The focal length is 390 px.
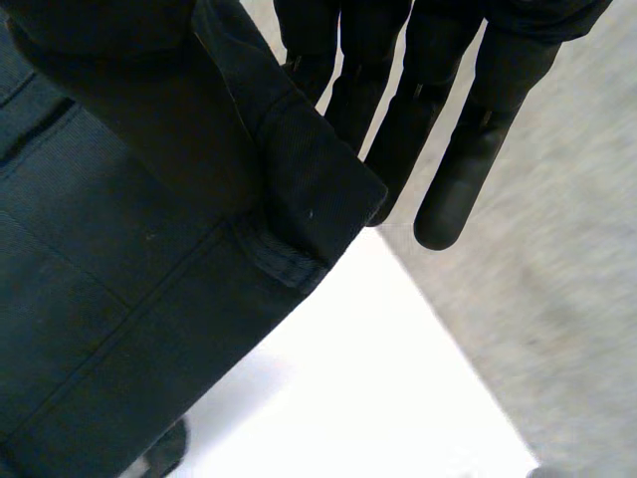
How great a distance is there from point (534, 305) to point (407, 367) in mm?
212

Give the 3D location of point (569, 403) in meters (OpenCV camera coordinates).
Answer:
(0.365, 0.241, 0.557)

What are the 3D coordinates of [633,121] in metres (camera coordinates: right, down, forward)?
(0.386, -0.138, 0.471)

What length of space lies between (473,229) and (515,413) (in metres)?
0.291

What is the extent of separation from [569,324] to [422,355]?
0.208 meters

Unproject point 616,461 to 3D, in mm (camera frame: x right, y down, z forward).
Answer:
(414, 310, 536)

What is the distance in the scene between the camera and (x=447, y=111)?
23.68 inches

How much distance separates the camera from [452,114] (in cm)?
59.8

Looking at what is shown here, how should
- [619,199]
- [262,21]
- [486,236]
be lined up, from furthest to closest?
[262,21] → [486,236] → [619,199]

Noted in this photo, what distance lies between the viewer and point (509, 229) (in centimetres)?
57.2

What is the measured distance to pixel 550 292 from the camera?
0.551 m

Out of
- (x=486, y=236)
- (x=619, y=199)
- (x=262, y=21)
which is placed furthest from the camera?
(x=262, y=21)

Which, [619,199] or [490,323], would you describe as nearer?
[619,199]

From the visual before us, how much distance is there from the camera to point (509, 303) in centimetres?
58.5

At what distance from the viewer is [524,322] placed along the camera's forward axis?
576 millimetres

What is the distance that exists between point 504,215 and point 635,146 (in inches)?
6.71

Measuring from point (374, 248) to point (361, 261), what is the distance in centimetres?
5.5

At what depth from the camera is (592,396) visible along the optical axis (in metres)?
0.540

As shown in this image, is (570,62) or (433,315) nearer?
(570,62)

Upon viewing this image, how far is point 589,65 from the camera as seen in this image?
0.490 metres

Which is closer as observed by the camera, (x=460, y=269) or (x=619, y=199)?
(x=619, y=199)

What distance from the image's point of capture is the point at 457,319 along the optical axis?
2.079 feet

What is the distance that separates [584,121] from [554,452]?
47.4 cm
